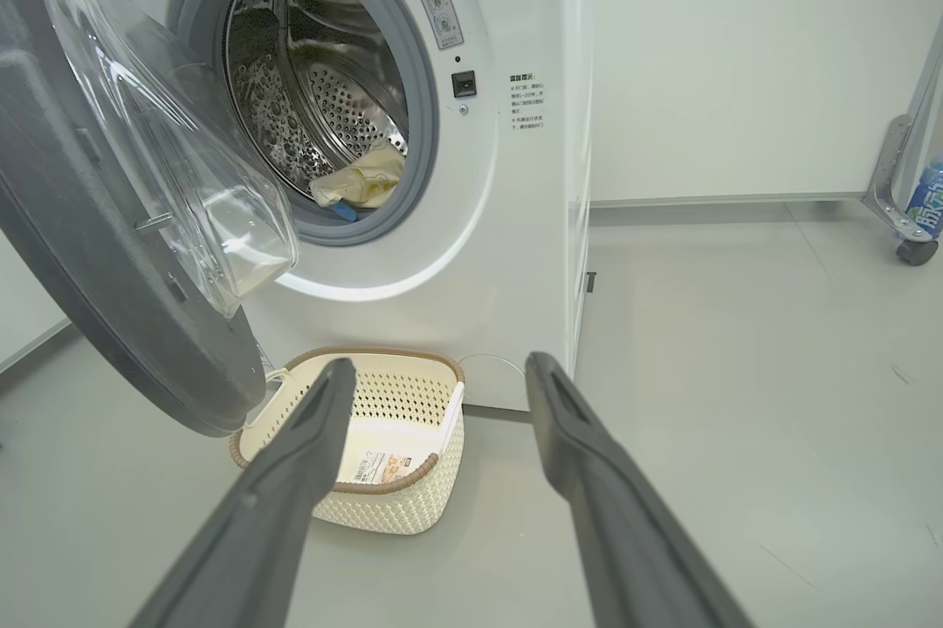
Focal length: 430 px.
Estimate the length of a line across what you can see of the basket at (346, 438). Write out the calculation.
True span ≈ 23.1 cm
Opposite edges: (333, 522), (362, 348)
Apparent span = √((362 - 333)² + (522 - 348)²) = 176 px
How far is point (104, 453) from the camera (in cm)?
74.4
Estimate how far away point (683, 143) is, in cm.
87.1
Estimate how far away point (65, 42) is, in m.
0.211
